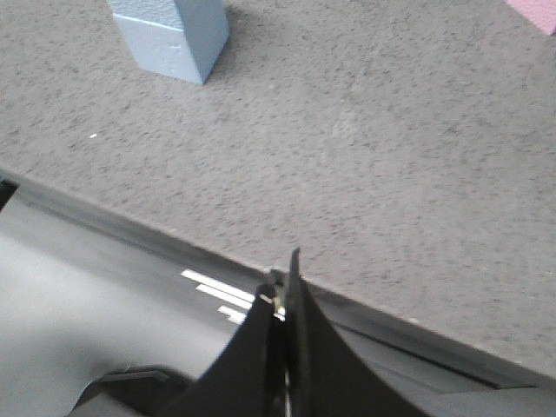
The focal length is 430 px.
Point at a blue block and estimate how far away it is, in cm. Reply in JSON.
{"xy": [176, 38], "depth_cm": 31.4}
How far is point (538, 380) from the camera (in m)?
0.260
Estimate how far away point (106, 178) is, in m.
0.327
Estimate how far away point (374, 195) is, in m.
0.305
